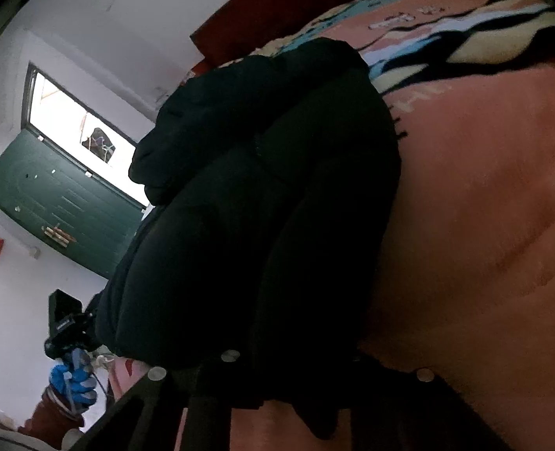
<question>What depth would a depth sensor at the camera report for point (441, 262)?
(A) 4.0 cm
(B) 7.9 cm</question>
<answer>B</answer>
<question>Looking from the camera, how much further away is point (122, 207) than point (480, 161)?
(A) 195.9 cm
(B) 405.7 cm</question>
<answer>A</answer>
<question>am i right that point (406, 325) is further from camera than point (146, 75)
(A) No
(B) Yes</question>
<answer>A</answer>
